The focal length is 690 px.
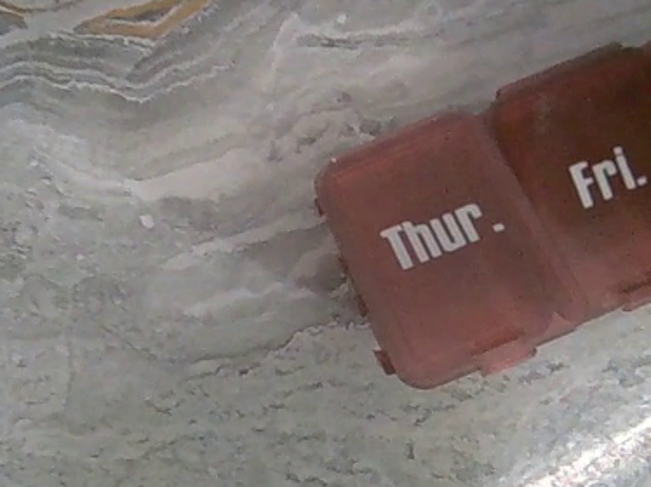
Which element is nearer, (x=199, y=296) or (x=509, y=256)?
(x=509, y=256)

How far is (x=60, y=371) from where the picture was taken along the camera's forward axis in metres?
0.129

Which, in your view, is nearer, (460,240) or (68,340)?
(460,240)

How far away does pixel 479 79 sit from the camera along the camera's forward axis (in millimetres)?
134

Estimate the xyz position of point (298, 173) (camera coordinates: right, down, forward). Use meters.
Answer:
(-0.005, -0.013, 0.132)

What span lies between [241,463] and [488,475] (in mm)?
48

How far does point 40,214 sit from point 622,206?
0.103 metres

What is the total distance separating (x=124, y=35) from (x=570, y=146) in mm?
83

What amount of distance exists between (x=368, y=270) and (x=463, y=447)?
0.157ft

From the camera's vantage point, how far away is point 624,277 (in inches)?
4.48

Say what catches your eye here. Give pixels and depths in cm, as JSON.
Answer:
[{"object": "day boxes", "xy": [512, 232], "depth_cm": 10.9}]

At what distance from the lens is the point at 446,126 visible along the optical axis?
11.0cm

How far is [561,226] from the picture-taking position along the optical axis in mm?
112

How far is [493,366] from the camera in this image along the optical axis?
111mm

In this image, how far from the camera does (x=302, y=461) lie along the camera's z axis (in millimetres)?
132

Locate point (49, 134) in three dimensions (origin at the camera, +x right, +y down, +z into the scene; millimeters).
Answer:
(-53, -21, 129)

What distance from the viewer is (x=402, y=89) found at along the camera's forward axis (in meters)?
0.133
